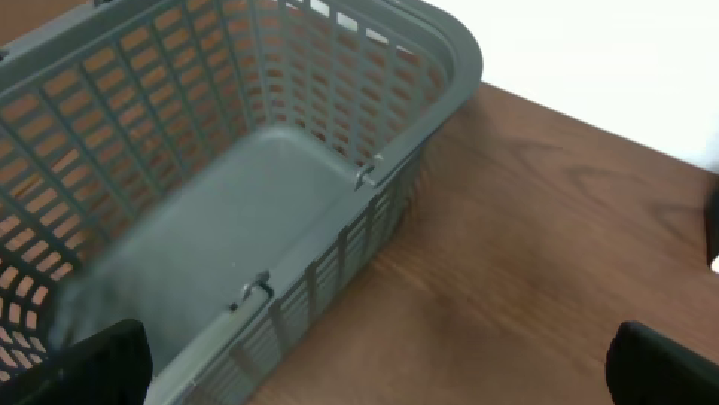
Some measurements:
- Less than 30 inches from the camera: is that where point (163, 215) is?
- yes
- what is distance of point (672, 189) to the camera
No need to be exact.
- approx. 25 inches
- Camera distance of point (219, 60)? No need to be exact.
- approx. 20 inches
- How far away from the viewer does point (691, 337) sit? No need to be exact.
- approx. 21 inches
- what's the real distance point (672, 189) to point (691, 337)
No need to be exact.
- approx. 8 inches
- What is the depth value of point (249, 6)? No need to be exact.
- approx. 19 inches
